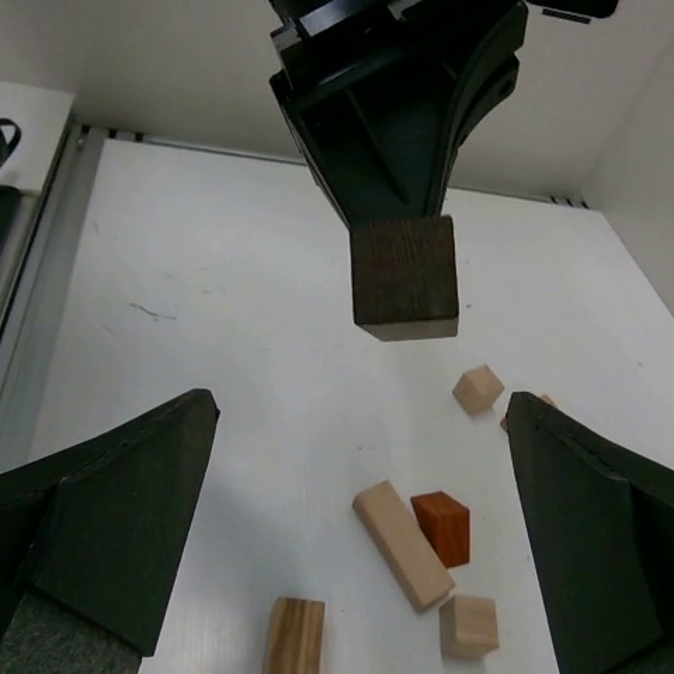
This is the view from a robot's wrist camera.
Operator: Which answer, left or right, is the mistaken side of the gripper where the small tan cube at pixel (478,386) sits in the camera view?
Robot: Left
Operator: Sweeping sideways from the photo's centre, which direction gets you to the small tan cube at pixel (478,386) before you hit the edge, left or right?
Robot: Right
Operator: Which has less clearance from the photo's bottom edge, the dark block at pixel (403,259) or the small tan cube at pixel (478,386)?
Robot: The small tan cube
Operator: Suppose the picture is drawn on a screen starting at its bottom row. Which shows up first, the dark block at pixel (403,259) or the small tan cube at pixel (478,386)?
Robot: The small tan cube
